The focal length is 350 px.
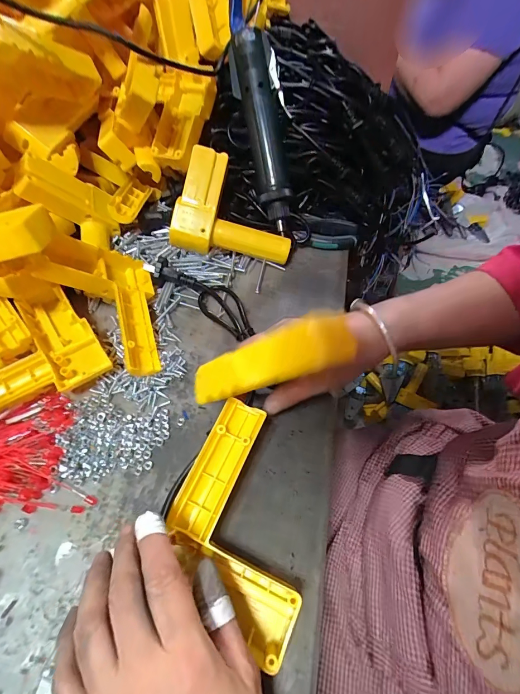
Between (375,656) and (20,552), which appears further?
(375,656)

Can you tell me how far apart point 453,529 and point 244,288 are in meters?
0.312

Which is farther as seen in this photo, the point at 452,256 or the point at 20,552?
the point at 452,256

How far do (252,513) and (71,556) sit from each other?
0.438 feet

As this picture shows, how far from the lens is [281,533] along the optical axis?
265mm

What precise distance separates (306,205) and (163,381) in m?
0.333

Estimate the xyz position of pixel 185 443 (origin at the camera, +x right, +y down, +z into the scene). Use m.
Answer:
(-0.065, 0.084, 0.304)

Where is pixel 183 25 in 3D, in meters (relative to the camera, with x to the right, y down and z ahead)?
(-0.090, -0.377, 0.407)

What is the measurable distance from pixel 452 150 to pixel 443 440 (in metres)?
1.102

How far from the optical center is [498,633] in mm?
200

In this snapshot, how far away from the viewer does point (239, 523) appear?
0.881 feet

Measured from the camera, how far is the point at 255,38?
0.389m

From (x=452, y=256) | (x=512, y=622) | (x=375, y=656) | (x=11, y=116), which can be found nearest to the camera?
(x=512, y=622)

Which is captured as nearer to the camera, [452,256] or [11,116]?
[11,116]

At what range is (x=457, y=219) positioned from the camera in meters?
2.078

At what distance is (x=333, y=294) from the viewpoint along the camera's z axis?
1.418 ft

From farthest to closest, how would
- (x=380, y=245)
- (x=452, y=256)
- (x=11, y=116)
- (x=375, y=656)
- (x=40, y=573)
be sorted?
(x=452, y=256), (x=380, y=245), (x=11, y=116), (x=375, y=656), (x=40, y=573)

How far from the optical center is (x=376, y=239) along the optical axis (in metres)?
0.542

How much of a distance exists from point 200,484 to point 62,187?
0.345 metres

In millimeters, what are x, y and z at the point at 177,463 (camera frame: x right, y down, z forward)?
(-70, 99, 293)

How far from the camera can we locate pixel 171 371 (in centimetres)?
34.2

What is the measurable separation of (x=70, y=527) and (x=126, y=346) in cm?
15.0

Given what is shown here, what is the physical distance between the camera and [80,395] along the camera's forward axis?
1.068 feet
